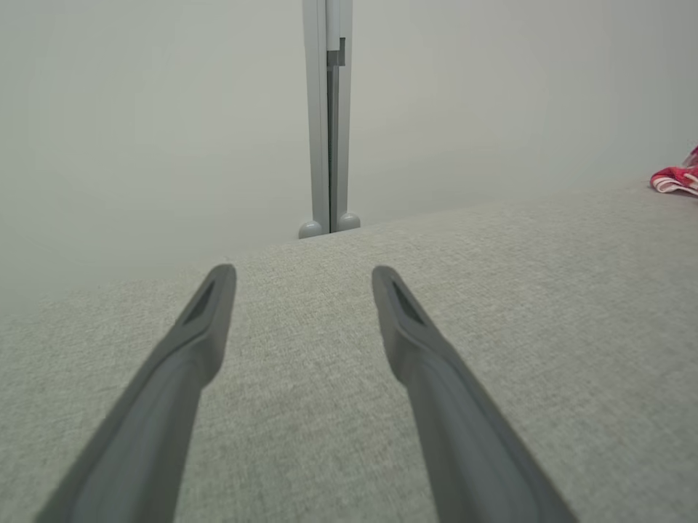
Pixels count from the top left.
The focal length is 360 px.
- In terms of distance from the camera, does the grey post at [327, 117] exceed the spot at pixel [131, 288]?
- yep
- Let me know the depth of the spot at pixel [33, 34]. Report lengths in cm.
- approx. 32.3 cm
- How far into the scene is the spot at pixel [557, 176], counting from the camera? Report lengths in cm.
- approx. 76.2 cm
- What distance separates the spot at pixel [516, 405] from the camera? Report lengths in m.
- approx. 0.151 m
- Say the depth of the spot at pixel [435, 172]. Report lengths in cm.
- approx. 63.3 cm
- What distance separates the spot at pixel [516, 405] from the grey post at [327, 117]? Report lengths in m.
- approx. 0.462 m
